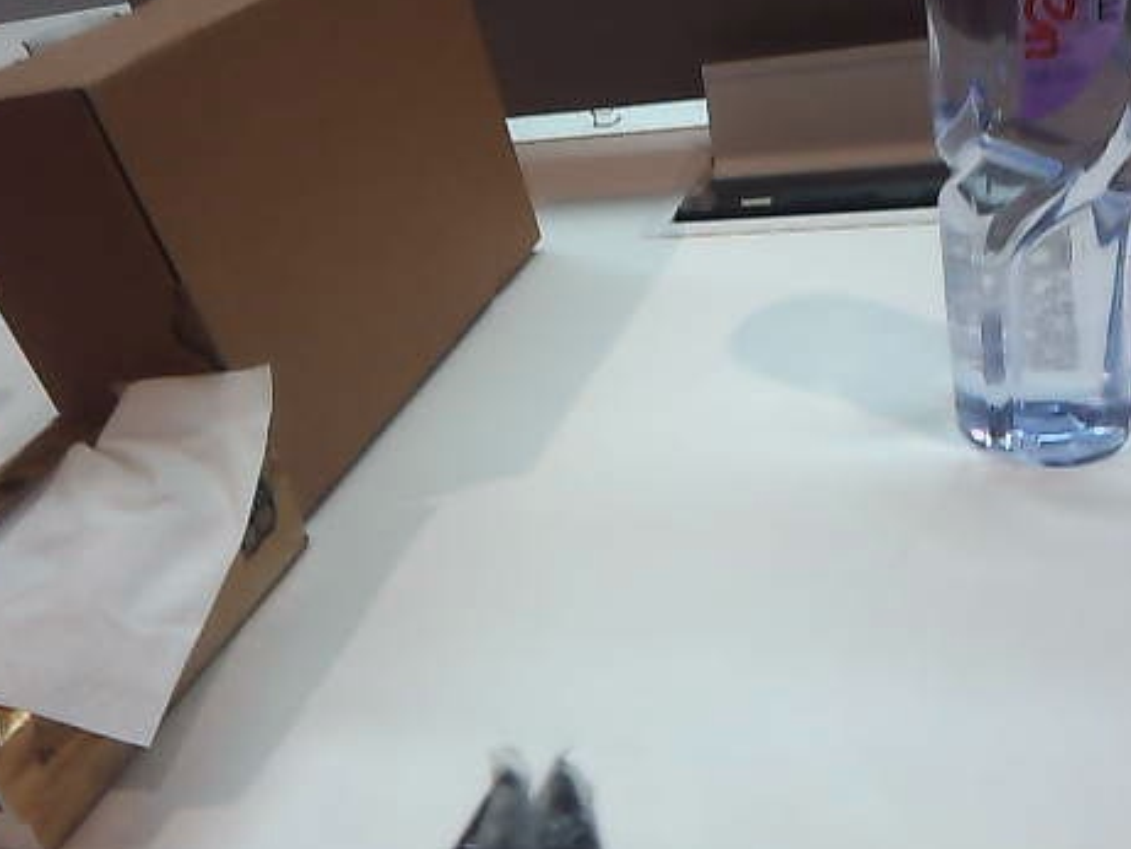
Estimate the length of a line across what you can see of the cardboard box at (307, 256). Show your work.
Real size ≈ 24.1 cm
Edges: (53, 394), (511, 147)
Size in the image = √((511 − 53)² + (394 − 147)²) = 520 px
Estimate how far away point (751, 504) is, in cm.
38.5
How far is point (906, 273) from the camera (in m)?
0.500
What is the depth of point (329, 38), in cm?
43.8
